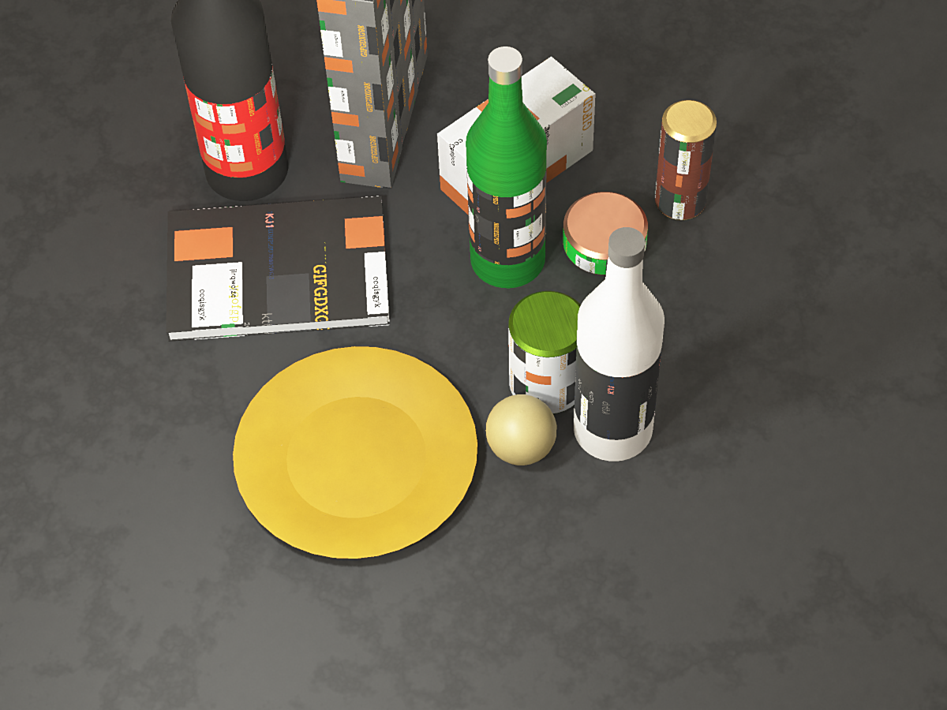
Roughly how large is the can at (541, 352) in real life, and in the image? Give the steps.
Real size ≈ 10.3 cm
Edge pixels: (539, 398), (545, 291)
Apparent size = √((545 − 539)² + (398 − 291)²) = 107 px
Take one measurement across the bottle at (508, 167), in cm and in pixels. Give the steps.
Real size ≈ 7.5 cm
Edge pixels: (466, 167), (546, 167)
Apparent size = 546 − 466 = 80 px
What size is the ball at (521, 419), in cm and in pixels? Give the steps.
Real size ≈ 6.5 cm
Edge pixels: (521, 394), (521, 465)
Apparent size = 465 − 394 = 71 px
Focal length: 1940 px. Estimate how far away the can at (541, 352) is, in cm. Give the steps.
Depth = focal length × real size ÷ apparent size = 1940 × 10.3 ÷ 107 = 186.7 cm
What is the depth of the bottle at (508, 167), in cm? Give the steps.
Depth = focal length × real size ÷ apparent size = 1940 × 7.5 ÷ 80 = 181.9 cm
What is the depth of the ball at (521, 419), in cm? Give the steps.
Depth = focal length × real size ÷ apparent size = 1940 × 6.5 ÷ 71 = 177.6 cm
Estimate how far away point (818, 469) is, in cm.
182.9
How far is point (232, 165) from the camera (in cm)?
196.7
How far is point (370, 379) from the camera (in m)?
1.88
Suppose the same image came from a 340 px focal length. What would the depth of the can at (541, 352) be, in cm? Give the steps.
Depth = focal length × real size ÷ apparent size = 340 × 10.3 ÷ 107 = 32.7 cm
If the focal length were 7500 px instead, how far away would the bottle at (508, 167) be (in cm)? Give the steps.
Depth = focal length × real size ÷ apparent size = 7500 × 7.5 ÷ 80 = 703.1 cm
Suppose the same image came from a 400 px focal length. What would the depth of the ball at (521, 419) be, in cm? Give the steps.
Depth = focal length × real size ÷ apparent size = 400 × 6.5 ÷ 71 = 36.6 cm
